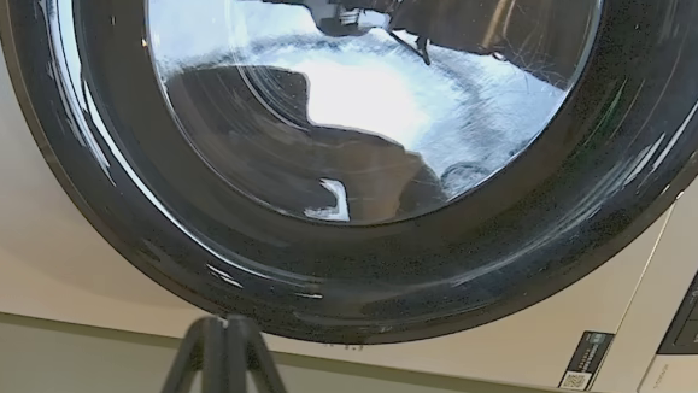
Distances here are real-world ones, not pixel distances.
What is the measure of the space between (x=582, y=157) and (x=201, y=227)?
0.282 metres

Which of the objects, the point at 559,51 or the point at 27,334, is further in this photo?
the point at 27,334

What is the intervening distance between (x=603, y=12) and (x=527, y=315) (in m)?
0.237

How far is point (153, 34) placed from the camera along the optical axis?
0.434 meters

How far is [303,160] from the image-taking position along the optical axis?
18.73 inches

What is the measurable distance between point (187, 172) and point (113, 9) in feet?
0.432

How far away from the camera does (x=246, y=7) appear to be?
436mm

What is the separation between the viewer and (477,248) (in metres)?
0.468

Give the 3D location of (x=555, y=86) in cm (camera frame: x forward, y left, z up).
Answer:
(45.2, -14.0, 7.5)

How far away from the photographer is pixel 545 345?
1.741 feet

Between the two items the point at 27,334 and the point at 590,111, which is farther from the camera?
the point at 27,334

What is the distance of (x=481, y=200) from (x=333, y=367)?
0.700ft

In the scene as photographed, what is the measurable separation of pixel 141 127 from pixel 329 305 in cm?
20.7

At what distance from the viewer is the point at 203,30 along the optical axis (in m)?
0.439

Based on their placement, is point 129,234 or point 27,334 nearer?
point 129,234

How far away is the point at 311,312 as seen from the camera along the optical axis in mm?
482

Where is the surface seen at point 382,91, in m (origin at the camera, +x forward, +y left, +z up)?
(0.460, -0.023, 0.077)

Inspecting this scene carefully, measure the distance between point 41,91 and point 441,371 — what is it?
0.417m

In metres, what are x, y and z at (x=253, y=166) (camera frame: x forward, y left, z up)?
(0.476, 0.077, 0.024)

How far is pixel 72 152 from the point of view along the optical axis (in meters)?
0.428

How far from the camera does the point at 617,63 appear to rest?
1.418 feet
